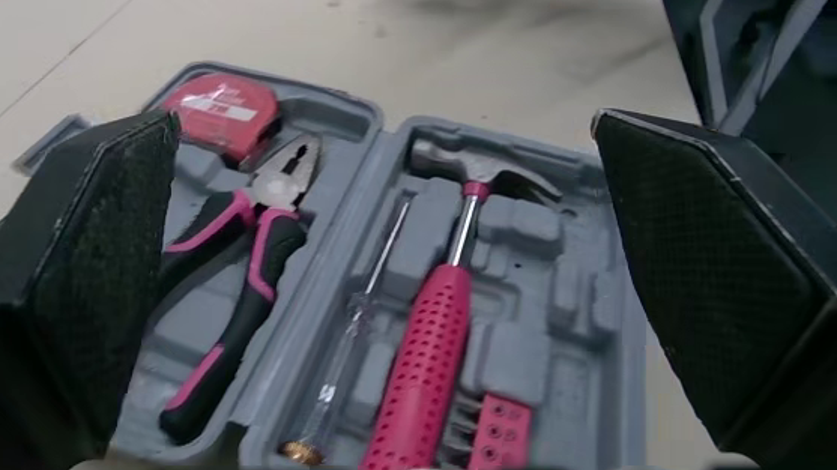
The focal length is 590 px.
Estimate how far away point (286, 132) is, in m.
0.308
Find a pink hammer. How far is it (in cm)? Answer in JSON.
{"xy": [438, 328], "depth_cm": 21.3}
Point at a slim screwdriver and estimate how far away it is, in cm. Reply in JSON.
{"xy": [353, 335], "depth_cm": 21.9}
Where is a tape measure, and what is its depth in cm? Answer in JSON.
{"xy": [218, 102], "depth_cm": 29.7}
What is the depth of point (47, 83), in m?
0.364
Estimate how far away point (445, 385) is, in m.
0.200
